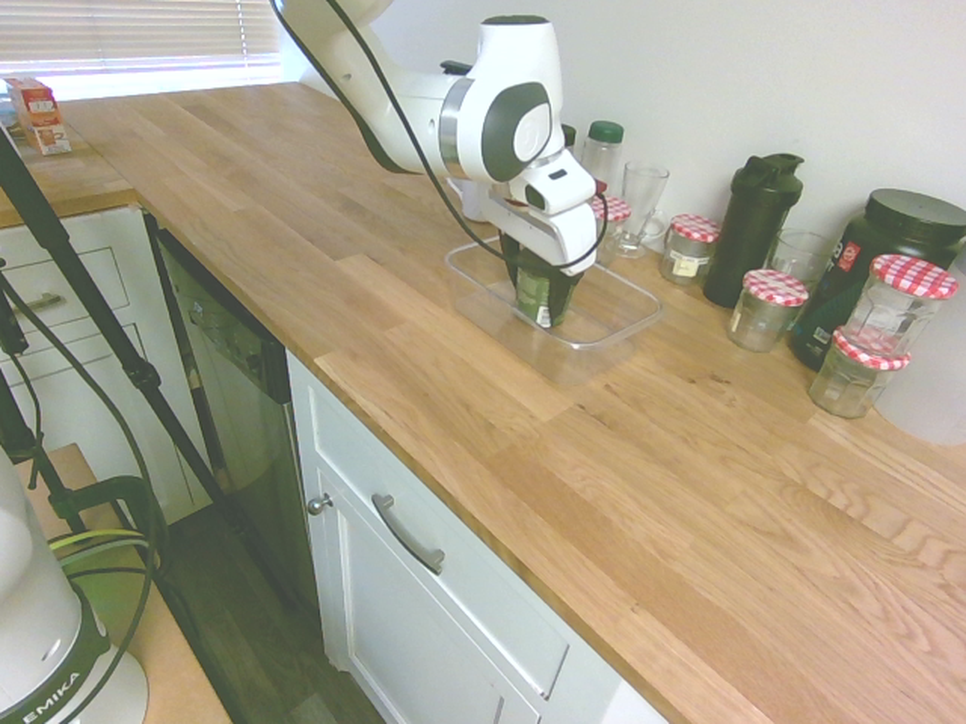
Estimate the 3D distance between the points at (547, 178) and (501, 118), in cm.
12.4
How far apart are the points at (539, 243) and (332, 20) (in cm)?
35.9
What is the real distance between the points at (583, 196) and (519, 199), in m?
0.071
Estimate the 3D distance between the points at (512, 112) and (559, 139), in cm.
12.4
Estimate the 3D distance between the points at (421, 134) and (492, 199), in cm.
20.8
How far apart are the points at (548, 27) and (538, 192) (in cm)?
15.2
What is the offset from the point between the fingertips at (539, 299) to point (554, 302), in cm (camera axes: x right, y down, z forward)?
1.4, 1.0, -5.7
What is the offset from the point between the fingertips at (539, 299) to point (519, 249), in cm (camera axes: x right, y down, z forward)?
-2.8, -6.6, -1.2
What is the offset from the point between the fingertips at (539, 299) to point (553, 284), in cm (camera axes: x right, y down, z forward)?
1.0, -1.1, -7.5
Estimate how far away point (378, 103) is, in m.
0.548
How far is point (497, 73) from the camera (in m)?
0.533
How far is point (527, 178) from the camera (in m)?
0.629
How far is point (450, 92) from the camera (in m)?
0.536
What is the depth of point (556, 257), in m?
0.679
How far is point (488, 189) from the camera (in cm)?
74.9
